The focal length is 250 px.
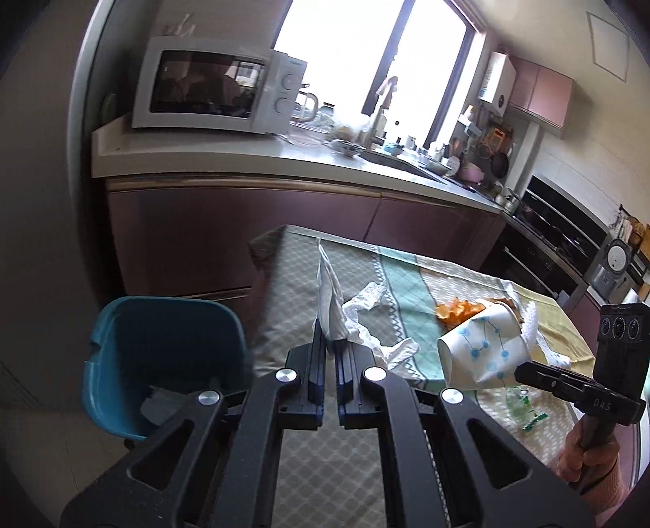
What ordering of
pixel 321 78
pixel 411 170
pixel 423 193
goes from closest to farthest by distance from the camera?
pixel 423 193
pixel 321 78
pixel 411 170

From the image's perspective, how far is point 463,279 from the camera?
1.640 feet

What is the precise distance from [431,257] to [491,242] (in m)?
0.816

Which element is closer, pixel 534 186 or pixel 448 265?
pixel 448 265

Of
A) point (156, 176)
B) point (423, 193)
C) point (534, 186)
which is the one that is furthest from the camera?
point (534, 186)

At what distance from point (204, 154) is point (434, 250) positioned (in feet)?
3.852

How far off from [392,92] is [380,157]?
1.343 ft

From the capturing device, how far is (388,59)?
3.663 feet

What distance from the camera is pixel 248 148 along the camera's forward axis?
50.6cm

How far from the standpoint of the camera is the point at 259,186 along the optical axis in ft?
1.733

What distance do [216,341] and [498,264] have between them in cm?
200.0

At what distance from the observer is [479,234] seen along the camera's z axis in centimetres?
160.5

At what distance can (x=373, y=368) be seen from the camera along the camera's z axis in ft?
0.283

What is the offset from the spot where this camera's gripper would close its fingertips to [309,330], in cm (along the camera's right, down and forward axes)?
(-2.0, 4.1, 13.9)

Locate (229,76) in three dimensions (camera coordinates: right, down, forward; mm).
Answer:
(-255, -482, 479)

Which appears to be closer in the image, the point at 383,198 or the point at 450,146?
the point at 383,198

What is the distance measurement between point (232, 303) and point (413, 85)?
1.753 m

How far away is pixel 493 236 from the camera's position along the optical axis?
1626mm

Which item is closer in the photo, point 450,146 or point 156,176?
point 156,176

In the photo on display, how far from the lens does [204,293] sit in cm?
63.5

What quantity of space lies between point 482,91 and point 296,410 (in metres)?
2.393

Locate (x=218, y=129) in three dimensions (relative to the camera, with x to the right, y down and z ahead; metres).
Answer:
(-0.320, -0.389, 0.607)

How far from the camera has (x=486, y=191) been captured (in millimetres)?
1877

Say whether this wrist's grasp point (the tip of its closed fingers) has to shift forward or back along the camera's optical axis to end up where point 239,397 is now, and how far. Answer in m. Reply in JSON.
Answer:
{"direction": "back", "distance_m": 0.053}

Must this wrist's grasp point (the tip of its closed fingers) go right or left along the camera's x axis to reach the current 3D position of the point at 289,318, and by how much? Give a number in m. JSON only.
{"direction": "left", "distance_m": 0.043}

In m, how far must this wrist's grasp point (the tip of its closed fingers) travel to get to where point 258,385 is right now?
0.061

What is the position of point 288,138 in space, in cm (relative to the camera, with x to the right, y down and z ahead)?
(-12.7, -39.9, 73.3)
